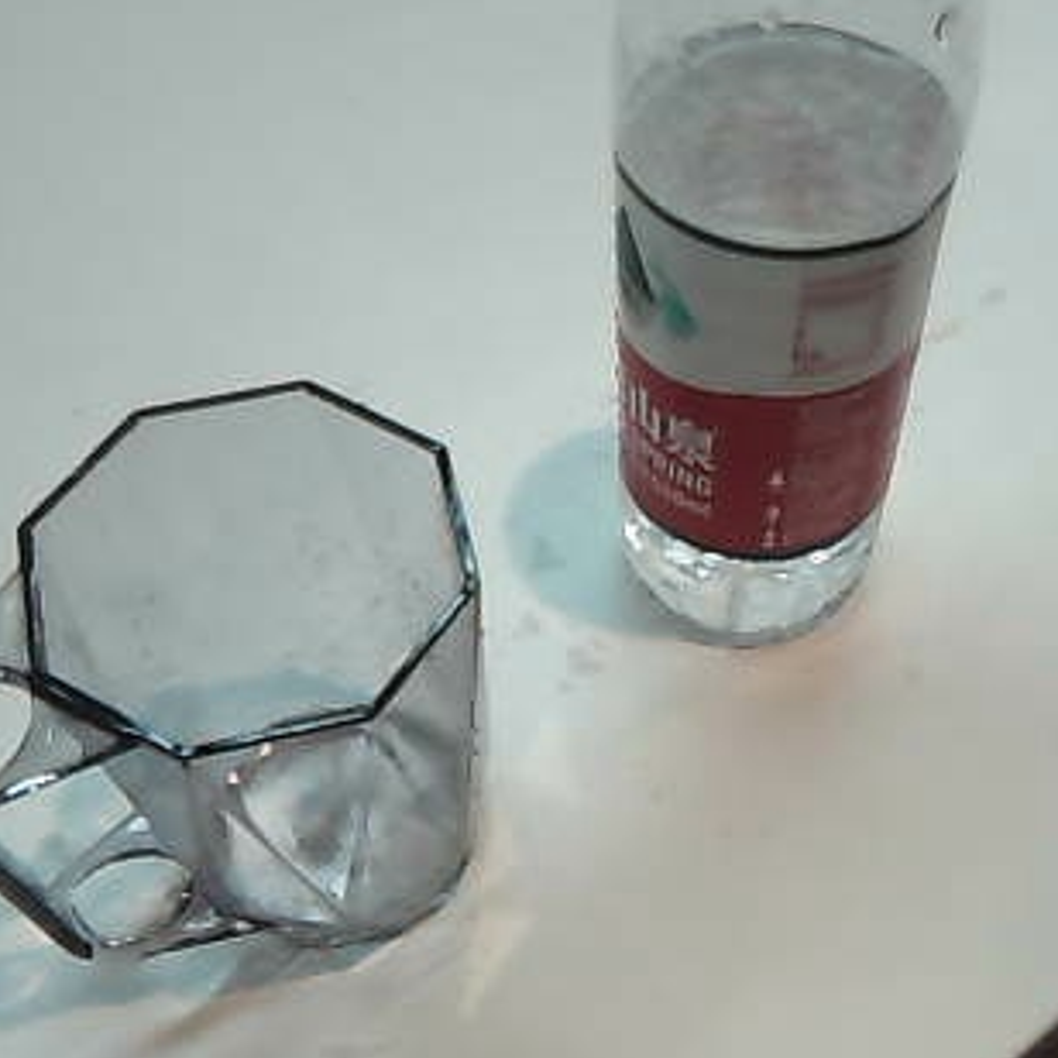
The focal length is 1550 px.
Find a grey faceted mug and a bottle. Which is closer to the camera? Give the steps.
Grey faceted mug: at (224, 664), depth ≈ 35.7 cm
Bottle: at (795, 12), depth ≈ 25.9 cm
Compare the depths: 25.9 < 35.7
Closer: bottle
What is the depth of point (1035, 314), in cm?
44.7
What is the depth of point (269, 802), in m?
0.28
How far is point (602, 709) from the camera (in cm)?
37.7
